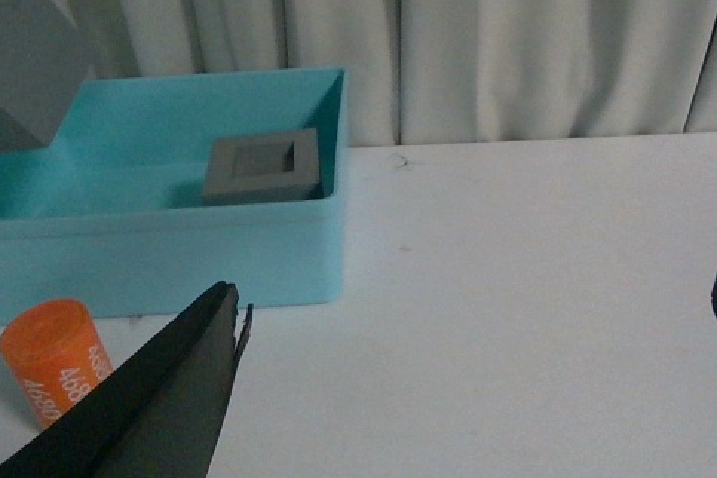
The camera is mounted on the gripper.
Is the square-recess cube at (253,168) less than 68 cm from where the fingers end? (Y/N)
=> Y.
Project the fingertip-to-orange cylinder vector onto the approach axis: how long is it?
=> 15.0 cm.
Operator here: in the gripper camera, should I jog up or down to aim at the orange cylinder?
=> Down.
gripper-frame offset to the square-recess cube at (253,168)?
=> Left by 13.3 cm / down by 18.3 cm / forward by 33.8 cm.
